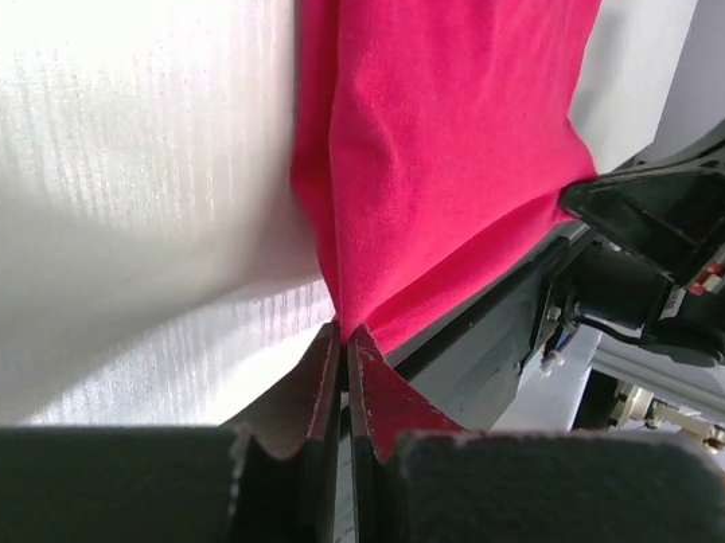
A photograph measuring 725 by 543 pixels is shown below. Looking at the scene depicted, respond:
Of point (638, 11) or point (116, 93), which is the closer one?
point (116, 93)

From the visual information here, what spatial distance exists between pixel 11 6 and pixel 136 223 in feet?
0.147

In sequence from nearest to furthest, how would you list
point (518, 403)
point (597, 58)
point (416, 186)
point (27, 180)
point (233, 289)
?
point (27, 180), point (233, 289), point (416, 186), point (597, 58), point (518, 403)

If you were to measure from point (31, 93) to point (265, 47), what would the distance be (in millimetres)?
53

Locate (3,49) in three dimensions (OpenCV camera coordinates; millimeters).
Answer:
(-58, -36, 83)

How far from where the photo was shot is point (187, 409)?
0.475ft

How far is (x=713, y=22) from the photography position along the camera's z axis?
60.9cm

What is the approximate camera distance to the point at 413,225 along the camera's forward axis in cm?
17.6

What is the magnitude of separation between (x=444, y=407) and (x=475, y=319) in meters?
0.056

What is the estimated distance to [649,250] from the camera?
0.316m

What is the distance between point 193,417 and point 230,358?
0.019m

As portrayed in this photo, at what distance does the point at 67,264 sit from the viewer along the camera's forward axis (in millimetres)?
103

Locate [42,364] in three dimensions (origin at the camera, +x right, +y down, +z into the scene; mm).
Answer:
(-66, 19, 106)

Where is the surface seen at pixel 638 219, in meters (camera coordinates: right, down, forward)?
(0.162, -0.030, 0.313)

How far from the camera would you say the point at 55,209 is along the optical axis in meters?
0.098

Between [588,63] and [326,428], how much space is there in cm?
34.1

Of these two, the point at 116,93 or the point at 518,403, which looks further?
the point at 518,403

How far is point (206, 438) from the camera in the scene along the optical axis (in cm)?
3.3

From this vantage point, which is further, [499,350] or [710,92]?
[710,92]

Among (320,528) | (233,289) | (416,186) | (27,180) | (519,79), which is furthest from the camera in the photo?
(519,79)

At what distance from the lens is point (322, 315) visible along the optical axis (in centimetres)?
18.2

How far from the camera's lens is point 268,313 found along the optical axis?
0.159 meters

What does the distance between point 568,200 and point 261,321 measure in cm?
22.3
